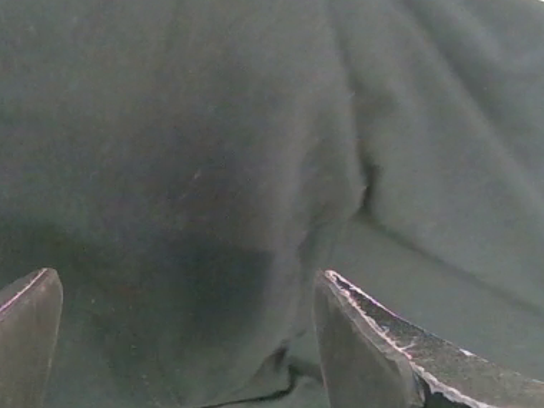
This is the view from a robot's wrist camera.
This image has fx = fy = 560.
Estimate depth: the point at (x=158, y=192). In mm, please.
186 mm

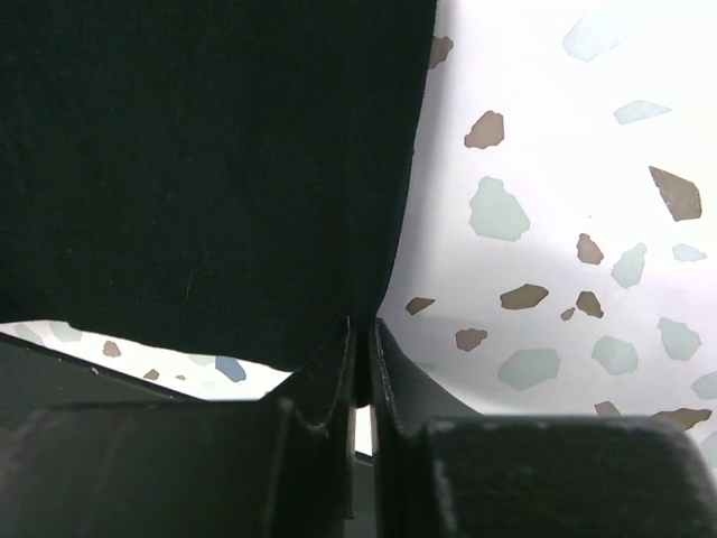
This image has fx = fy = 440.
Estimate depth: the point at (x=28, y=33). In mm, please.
129 mm

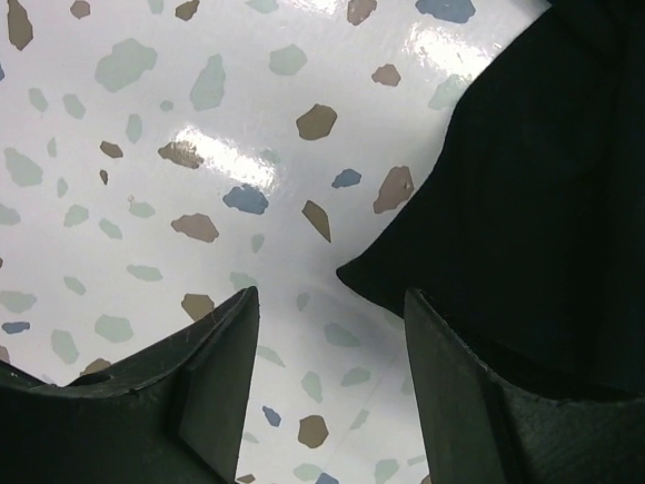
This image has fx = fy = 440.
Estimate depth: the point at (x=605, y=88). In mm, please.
141 mm

